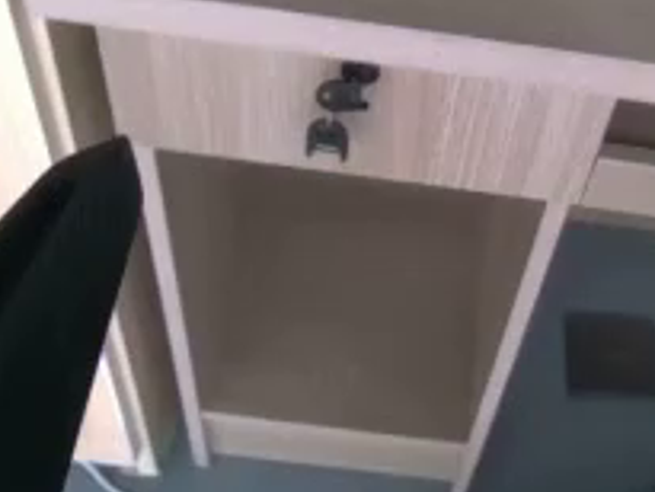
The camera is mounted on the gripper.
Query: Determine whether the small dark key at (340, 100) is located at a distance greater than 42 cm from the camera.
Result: Yes
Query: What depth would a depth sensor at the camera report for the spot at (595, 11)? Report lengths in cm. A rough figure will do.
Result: About 54 cm from the camera.
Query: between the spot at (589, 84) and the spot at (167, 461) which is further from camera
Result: The spot at (167, 461) is further away.
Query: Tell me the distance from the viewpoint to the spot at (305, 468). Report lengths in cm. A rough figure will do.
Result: 113 cm or so.
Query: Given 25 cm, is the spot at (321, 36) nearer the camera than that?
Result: No
